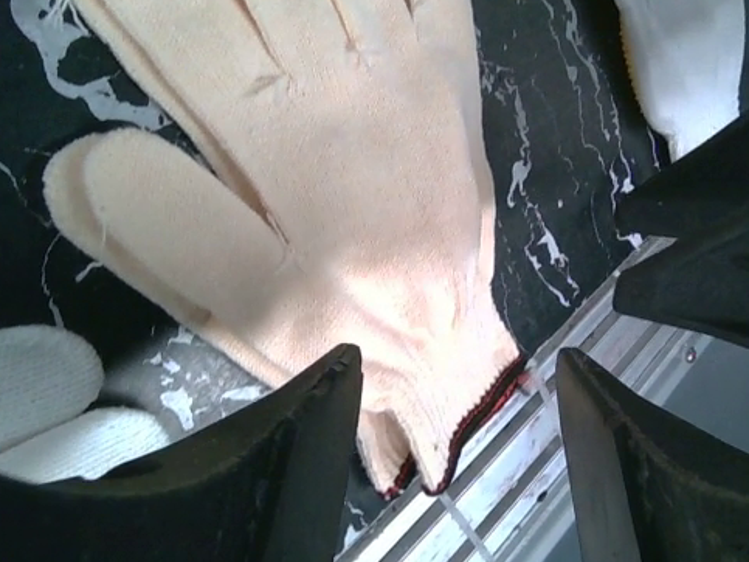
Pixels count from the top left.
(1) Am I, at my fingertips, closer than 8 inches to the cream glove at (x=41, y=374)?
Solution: yes
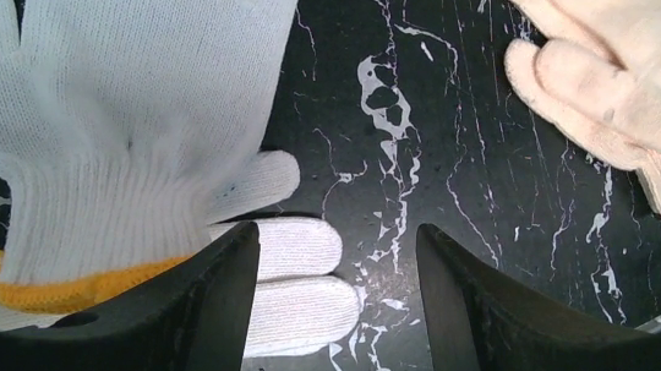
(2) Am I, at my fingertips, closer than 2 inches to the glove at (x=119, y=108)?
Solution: no
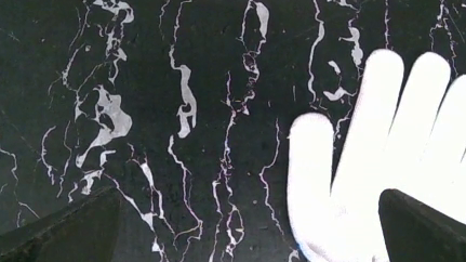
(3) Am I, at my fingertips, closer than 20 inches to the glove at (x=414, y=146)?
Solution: yes
